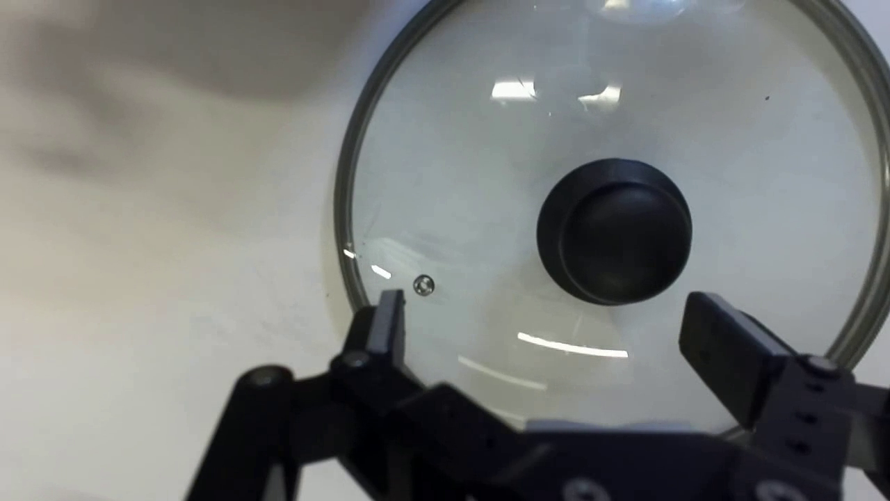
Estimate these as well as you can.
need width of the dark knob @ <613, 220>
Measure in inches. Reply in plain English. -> A gripper closing on the dark knob @ <613, 220> needs an opening of about 2.4 in.
